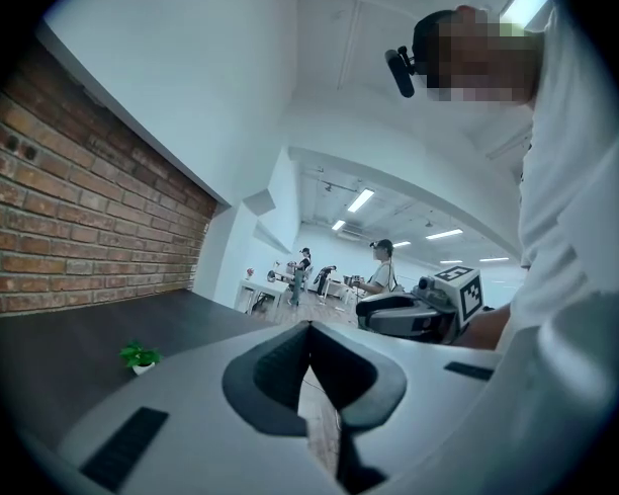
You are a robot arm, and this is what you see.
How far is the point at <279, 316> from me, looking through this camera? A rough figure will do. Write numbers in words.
three hundred one centimetres

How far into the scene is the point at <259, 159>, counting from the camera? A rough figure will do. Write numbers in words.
one hundred three centimetres

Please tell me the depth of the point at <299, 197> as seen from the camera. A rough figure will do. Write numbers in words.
three hundred eighty-nine centimetres

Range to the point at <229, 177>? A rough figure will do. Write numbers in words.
eighty-five centimetres

